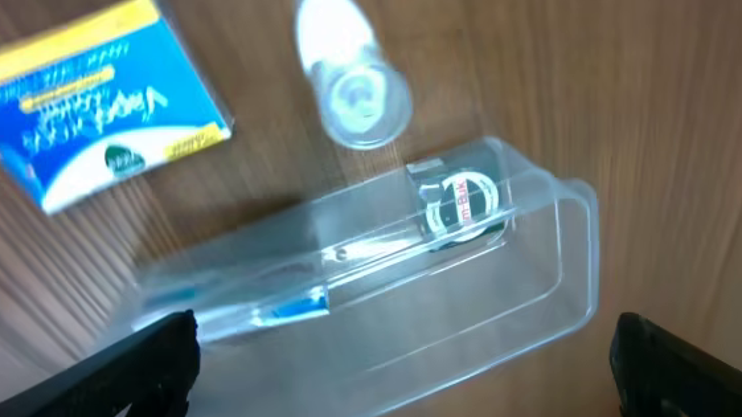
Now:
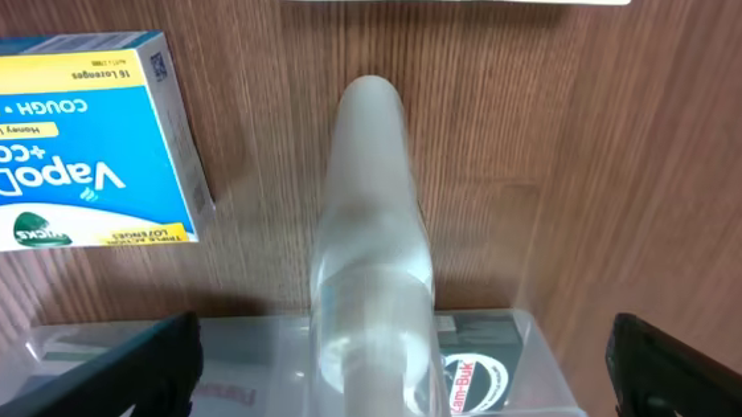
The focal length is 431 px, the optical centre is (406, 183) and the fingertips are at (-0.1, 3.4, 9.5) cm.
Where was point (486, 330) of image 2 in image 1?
[466, 156]
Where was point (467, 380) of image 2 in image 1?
[465, 198]
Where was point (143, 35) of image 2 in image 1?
out of view
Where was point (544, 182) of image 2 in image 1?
[461, 24]
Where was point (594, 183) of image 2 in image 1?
[498, 12]
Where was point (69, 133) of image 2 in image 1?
[122, 72]
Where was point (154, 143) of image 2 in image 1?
[179, 62]
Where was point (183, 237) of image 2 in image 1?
[218, 136]
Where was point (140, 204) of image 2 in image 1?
[183, 114]
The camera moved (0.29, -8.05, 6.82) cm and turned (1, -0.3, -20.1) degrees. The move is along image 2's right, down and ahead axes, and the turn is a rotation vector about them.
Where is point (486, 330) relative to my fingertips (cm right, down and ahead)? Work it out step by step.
Same point in image 1: (466, 156)
Lens distortion: small
Without the rotation = (466, 156) rotated by (-1, 0.3, 20.1) degrees = (473, 186)
Parallax in y = 186 - 330 = -144 px
Pixels from centre = 186 - 183 = 3 px
Depth = (focal length × move down - pixels from centre × move ahead) / parallax = (431 × (-8.05) - 3 × 6.82) / (-144) = (-3469.55 - 20.46) / (-144) = -3490.01 / (-144) = 24.2 cm
Right of the camera = (x - centre x) × depth / focal length = (486 - 406) × 24.2 / 431 = 4.5 cm
Down from the camera = (y - centre y) × depth / focal length = (330 - 183) × 24.2 / 431 = 8.3 cm
Offset = (right, down, depth) - fingertips = (4.5, 8.3, 24.2) - (-0.1, 3.4, 9.5) = (4.6, 4.9, 14.7) cm
If I closed now, would that point be between the fingertips? no
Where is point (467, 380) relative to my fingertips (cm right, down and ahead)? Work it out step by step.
Same point in image 1: (465, 198)
Lens distortion: small
Without the rotation = (465, 198) rotated by (-1, 0.3, 20.1) degrees = (457, 225)
Parallax in y = 225 - 380 = -155 px
Pixels from centre = 225 - 183 = 42 px
Depth = (focal length × move down - pixels from centre × move ahead) / parallax = (431 × (-8.05) - 42 × 6.82) / (-155) = (-3469.55 - 286.44) / (-155) = -3755.99 / (-155) = 24.2 cm
Right of the camera = (x - centre x) × depth / focal length = (467 - 406) × 24.2 / 431 = 3.4 cm
Down from the camera = (y - centre y) × depth / focal length = (380 - 183) × 24.2 / 431 = 11.1 cm
Offset = (right, down, depth) - fingertips = (3.4, 11.1, 24.2) - (-0.1, 3.4, 9.5) = (3.5, 7.7, 14.7) cm
If I closed now, would that point be between the fingertips? no
